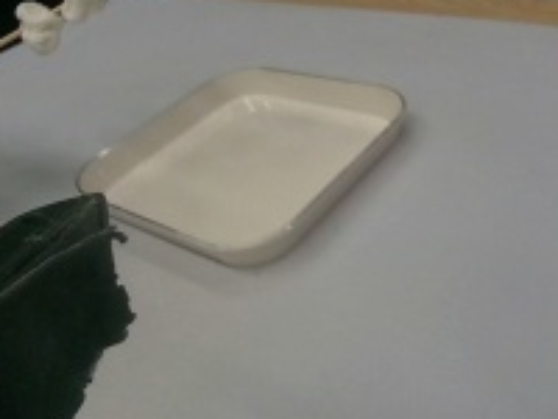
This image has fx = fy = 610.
[request] If you measured straight from the tray at (246, 166) to point (442, 328) with a ruler, what would you get?
[reply] Close to 6.4 in.
[request] Point (445, 79) and point (216, 54): which one is nearer to the camera?
[reply] point (445, 79)
[request] Depth-wise, point (492, 294) or point (205, 146): which comes first?
[reply] The nearer one is point (492, 294).
[request] I want to know how far point (492, 294) is from point (266, 263).
[reply] They're about 4.1 in apart.
[request] I want to know how far the tray at (246, 166) is from the camera.
[reply] I'd estimate 13.9 in.
[request] Need depth of point (442, 328) from the camera.
[reply] Around 9.1 in.
[request] point (266, 263) further than 14 in from cam
Return a boolean.
[reply] false
[request] So how far away from us is point (221, 308) in this picture?
[reply] 10.6 in, roughly.
